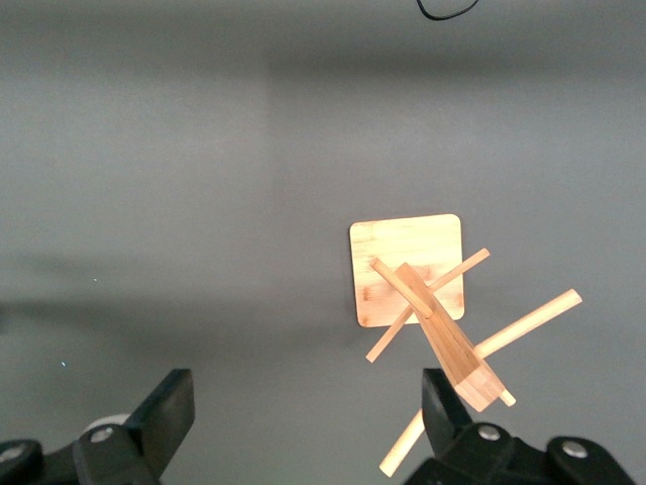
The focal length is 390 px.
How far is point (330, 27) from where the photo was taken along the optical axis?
547 mm

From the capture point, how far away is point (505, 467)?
93 mm

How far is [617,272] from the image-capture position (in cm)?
58.4

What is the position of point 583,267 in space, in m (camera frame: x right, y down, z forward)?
(0.389, 0.035, 0.584)

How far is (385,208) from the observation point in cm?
58.1

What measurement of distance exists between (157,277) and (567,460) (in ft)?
2.00

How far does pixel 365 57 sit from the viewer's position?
0.55 metres

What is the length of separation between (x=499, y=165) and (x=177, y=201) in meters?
0.48

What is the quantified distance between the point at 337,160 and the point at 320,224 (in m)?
0.10

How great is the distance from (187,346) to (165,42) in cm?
45.8

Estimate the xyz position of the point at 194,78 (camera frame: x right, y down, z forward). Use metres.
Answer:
(-0.191, -0.240, 0.563)

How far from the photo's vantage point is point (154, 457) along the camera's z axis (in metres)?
0.12

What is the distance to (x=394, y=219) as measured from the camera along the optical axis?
0.57 meters

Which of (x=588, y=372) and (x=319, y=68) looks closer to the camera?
(x=319, y=68)

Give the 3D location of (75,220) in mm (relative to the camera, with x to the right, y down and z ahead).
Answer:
(-389, -36, 601)

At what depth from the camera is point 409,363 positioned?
61.8 centimetres

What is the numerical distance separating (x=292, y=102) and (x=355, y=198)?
0.17 meters

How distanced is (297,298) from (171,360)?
0.761 feet

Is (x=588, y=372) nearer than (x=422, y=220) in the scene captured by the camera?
No

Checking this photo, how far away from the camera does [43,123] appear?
581 millimetres
